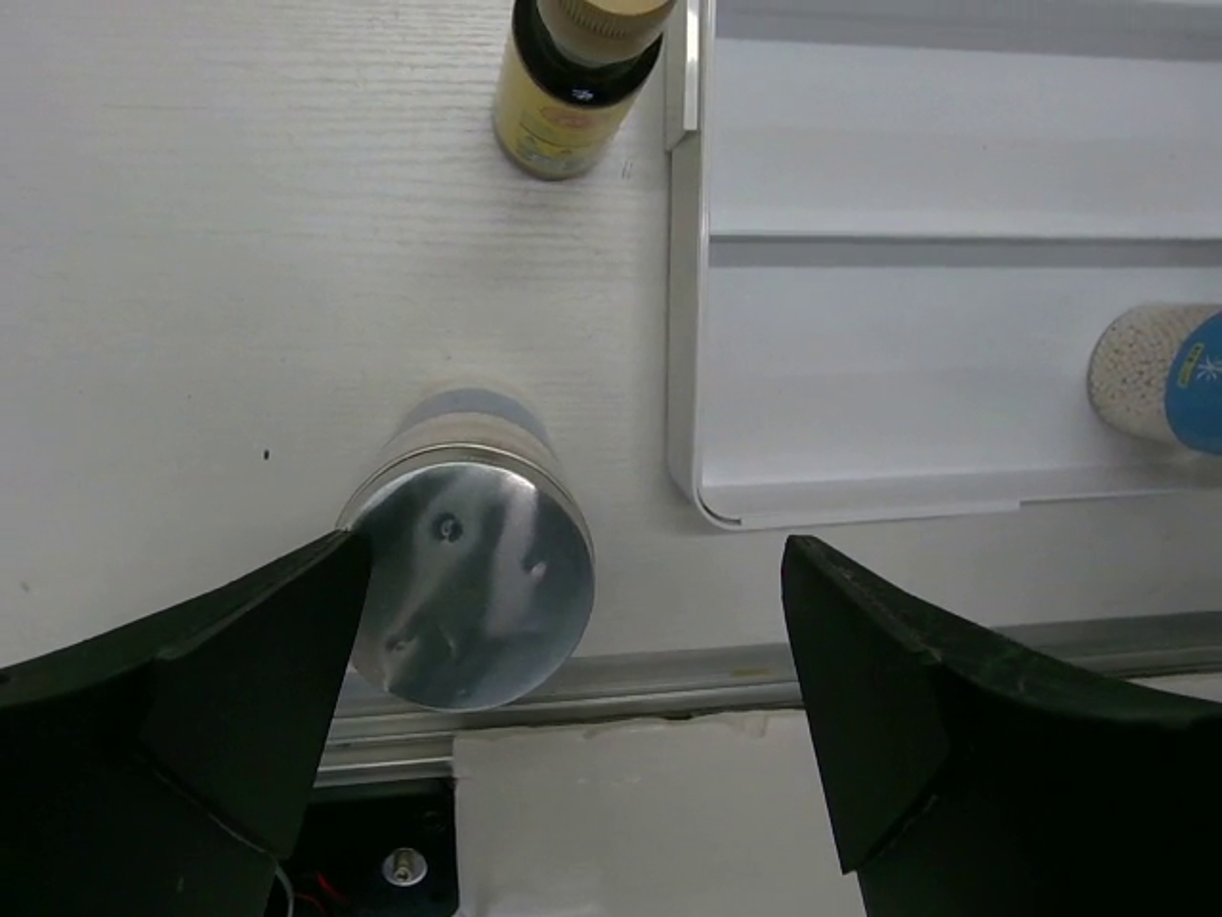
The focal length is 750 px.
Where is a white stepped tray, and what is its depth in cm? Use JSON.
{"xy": [927, 191], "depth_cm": 29.7}
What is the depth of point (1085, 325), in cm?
32.2
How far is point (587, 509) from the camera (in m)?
0.314
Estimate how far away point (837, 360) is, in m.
0.309
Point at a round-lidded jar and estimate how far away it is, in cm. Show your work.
Position in the image: (482, 581)
Endpoints: (372, 558), (589, 537)
Apparent size = sqrt((589 - 372)^2 + (558 - 537)^2) = 218 px
Actual size ≈ 4.5 cm
Distance from the camera = focal length * actual size / apparent size = 750 * 4.5 / 218 = 15.5 cm
